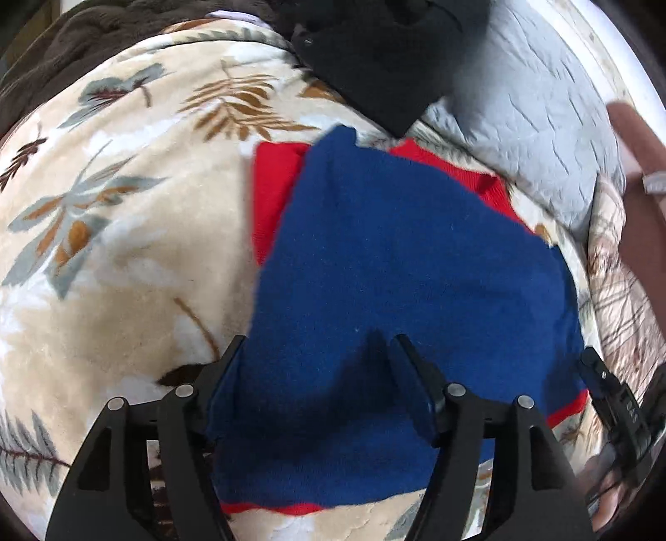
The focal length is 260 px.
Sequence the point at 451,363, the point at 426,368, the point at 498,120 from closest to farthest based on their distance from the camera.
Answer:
1. the point at 426,368
2. the point at 451,363
3. the point at 498,120

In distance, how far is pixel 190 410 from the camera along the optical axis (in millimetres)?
64

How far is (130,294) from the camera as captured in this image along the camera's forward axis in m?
0.113

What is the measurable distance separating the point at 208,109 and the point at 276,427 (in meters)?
0.237

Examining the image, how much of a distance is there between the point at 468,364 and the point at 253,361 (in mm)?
115

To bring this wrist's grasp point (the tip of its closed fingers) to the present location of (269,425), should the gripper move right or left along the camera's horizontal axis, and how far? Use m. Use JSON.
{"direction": "left", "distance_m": 0.022}

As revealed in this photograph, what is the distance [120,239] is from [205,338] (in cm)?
8.4

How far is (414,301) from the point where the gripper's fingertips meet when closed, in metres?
0.055

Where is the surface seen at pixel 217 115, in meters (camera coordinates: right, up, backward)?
(-0.091, 0.138, -0.181)

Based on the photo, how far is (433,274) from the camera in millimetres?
145

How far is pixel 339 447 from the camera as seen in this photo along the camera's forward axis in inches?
3.76

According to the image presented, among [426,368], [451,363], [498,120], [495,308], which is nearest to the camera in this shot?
[426,368]

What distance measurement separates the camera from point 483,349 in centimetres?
12.8

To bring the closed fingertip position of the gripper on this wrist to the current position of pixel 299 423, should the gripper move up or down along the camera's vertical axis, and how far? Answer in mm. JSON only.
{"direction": "down", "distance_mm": 31}

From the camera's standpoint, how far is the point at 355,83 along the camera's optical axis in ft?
0.797

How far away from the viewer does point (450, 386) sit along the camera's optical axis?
0.240 feet

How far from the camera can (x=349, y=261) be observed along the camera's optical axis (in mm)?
133

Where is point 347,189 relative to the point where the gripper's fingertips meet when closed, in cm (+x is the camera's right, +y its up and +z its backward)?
(1.7, 8.6, -2.3)

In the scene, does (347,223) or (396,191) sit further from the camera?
(396,191)

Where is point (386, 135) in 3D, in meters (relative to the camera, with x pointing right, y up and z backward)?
(0.075, 0.156, -0.256)

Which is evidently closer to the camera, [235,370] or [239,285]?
[235,370]

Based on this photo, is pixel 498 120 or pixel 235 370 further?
pixel 498 120

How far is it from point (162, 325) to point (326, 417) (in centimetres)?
9.4

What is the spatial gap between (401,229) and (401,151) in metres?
0.111

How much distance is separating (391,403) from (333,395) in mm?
30

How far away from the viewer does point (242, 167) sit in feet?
0.574

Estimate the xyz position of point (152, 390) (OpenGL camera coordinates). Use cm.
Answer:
(-8.4, -5.9, -9.7)
